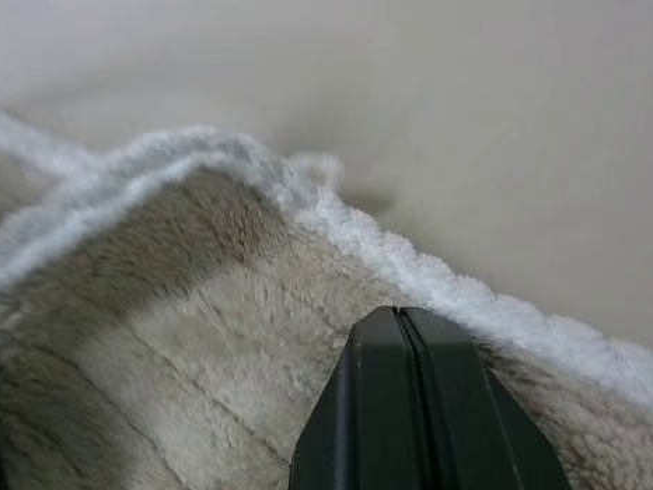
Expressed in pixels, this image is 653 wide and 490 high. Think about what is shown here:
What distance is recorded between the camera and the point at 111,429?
3.68 inches

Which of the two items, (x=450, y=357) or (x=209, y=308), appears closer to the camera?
(x=450, y=357)

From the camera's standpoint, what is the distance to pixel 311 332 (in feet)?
0.323

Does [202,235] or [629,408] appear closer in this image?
[629,408]

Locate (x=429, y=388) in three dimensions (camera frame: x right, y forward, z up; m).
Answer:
(0.013, 0.068, -0.018)

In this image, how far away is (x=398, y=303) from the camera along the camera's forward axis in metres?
0.098

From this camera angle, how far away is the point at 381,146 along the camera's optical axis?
15.4 cm

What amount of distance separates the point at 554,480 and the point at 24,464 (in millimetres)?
83

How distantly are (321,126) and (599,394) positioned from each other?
11.1 centimetres

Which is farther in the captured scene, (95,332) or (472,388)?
(95,332)

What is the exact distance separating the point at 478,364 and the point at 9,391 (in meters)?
0.081

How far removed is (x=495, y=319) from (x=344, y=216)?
0.036 metres

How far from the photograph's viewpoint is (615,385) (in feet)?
0.262

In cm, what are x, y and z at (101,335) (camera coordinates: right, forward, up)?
(-4.1, 10.2, -1.7)

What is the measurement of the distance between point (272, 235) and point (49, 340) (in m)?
0.045

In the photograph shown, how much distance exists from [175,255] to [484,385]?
0.212 ft

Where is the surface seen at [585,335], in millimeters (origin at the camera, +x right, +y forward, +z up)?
(41, 87, -14)

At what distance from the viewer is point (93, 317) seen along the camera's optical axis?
0.103m

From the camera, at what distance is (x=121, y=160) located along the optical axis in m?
0.117

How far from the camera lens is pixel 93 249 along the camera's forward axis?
10.6cm

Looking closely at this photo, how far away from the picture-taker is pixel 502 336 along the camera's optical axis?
0.089 meters
